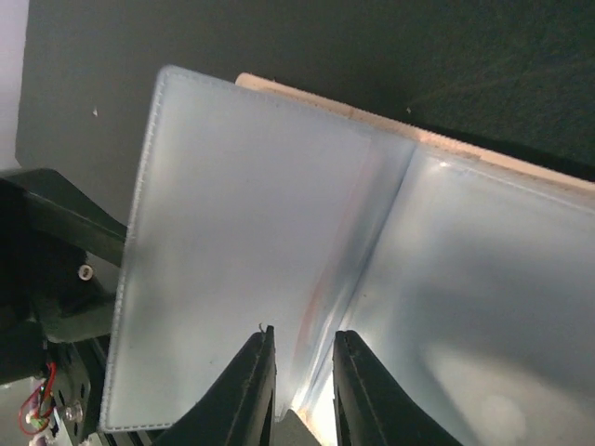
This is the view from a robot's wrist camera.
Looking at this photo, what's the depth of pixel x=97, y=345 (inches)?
approximately 10.3 inches
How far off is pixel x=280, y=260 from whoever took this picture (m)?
approximately 0.102 meters
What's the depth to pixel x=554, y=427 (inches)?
approximately 3.1 inches
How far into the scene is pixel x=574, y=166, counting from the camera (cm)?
approximately 7.8 centimeters
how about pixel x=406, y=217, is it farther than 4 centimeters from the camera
yes
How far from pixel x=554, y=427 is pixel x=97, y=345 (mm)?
approximately 275 millimeters
